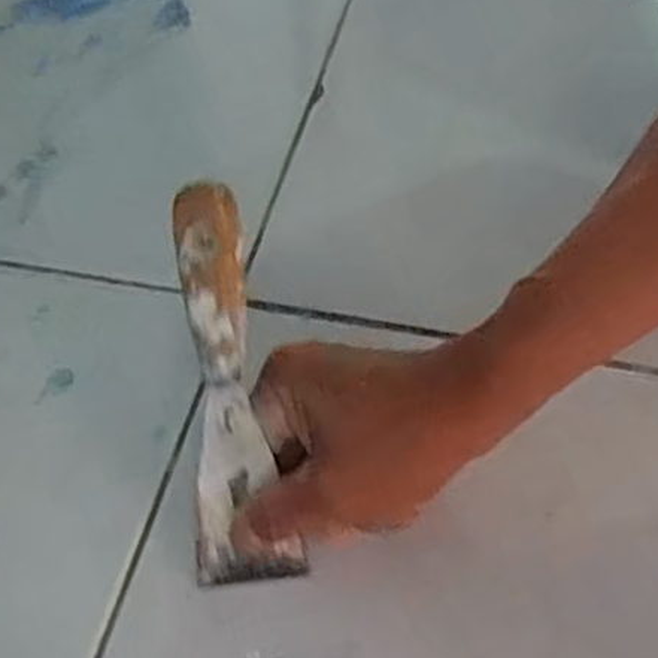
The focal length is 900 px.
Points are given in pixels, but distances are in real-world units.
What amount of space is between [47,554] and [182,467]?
68 mm

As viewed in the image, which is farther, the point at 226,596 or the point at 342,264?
the point at 342,264

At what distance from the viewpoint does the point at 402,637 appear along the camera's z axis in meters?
0.396

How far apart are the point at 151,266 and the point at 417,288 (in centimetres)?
14.7

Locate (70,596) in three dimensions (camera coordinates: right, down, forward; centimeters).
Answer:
(-11.0, 11.2, 40.8)

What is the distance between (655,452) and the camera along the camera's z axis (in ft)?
1.383

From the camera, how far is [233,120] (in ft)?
1.912

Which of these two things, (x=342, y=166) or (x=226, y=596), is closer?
(x=226, y=596)

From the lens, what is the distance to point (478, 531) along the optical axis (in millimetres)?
414

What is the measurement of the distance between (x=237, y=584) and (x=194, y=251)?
148 mm

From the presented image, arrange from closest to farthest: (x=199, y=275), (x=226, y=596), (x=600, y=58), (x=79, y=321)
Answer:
(x=199, y=275) → (x=226, y=596) → (x=79, y=321) → (x=600, y=58)

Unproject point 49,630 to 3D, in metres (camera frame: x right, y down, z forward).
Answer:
(-0.116, 0.124, 0.400)

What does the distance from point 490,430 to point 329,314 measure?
14.1 cm

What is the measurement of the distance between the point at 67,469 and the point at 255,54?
0.318m

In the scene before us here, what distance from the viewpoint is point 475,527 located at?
1.362ft

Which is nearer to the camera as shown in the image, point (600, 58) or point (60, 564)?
point (60, 564)

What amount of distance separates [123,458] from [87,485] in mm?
20

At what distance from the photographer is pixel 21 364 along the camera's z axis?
18.82 inches

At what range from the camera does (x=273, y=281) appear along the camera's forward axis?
0.487 metres

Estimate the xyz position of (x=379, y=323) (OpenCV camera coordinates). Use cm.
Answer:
(2.7, -0.4, 47.4)

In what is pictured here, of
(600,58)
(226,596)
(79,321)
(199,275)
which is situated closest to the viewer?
(199,275)

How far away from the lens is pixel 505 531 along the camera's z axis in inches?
16.28

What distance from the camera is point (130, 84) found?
602 millimetres
